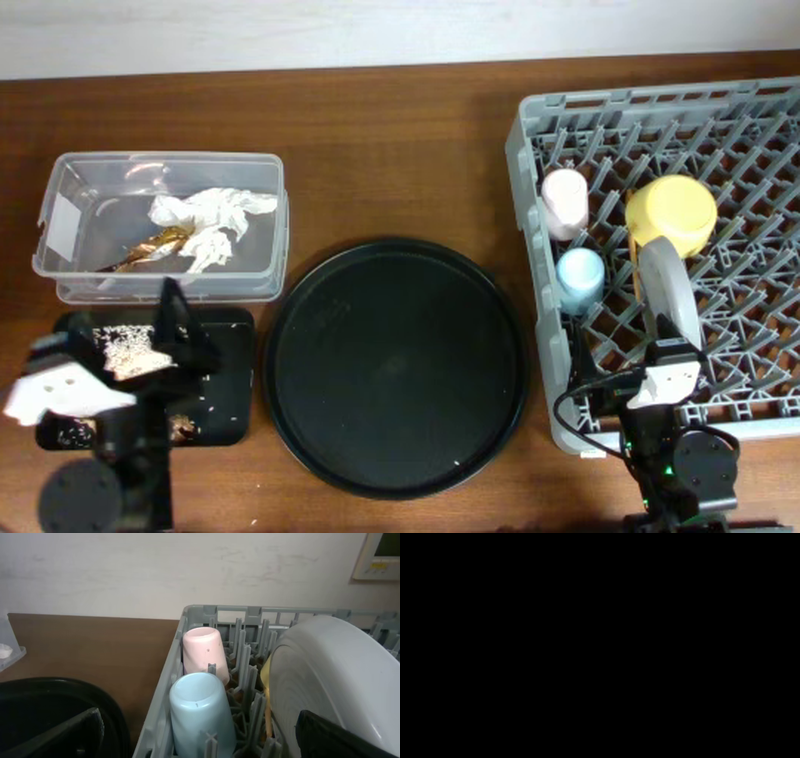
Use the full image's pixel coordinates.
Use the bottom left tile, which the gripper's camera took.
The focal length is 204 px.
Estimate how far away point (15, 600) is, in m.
0.65
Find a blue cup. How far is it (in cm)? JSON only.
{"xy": [200, 715], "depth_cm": 18.8}
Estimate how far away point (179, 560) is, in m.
0.55
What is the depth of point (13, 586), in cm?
63.1
